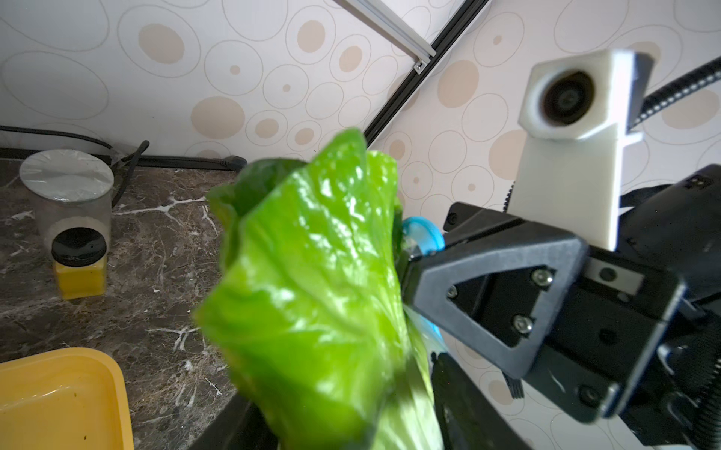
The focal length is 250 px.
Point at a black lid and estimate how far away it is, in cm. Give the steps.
Location: (79, 244)
Edges: (79, 227), (79, 266)
Size in the image = 266 − 227 = 39 px
Actual size ≈ 4.4 cm
Depth = focal length × actual size ÷ size in the image = 250 × 4.4 ÷ 39 = 28.2 cm
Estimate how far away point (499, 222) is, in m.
0.121
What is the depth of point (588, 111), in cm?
10.9
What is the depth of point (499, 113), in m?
0.594
